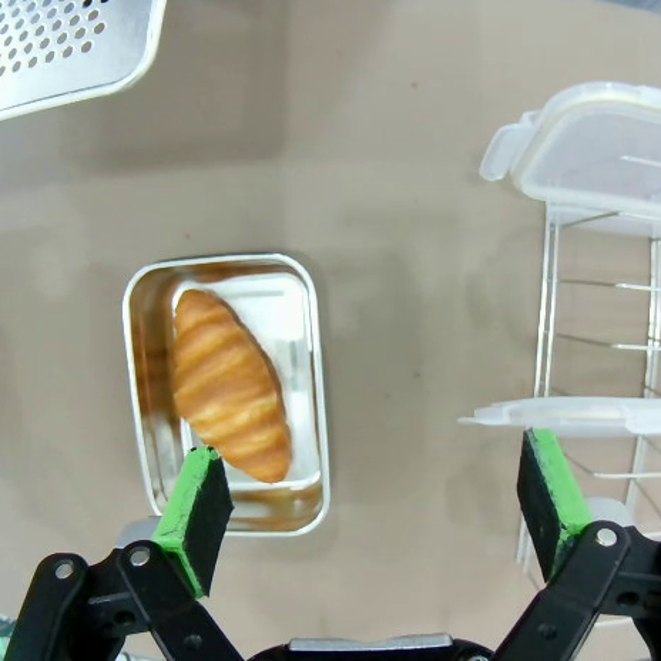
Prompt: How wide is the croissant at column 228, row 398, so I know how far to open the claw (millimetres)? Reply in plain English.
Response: Just about 71 millimetres.

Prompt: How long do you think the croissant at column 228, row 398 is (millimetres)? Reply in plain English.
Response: Around 125 millimetres long.

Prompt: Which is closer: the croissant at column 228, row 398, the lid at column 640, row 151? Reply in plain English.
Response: Pretty sure it's the lid.

